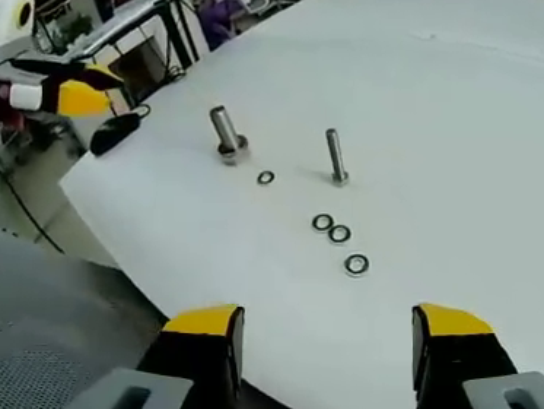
measured distance the round white desk near (512, 159) to the spot at (196, 113) (millimeters)	449
the spot at (196, 113) z-depth (millimeters)	476
the upright thin threaded stud near (337, 155) distance to camera (millimeters)	263
the small silver steel washers near (342, 235) observed depth (millimeters)	251
the spot at (490, 403) range from camera (millimeters)	41
nearer to lens (the spot at (430, 5) / the round white desk near (512, 159))	round white desk near (512, 159)
the spot at (142, 47) range from camera (millimeters)	2093
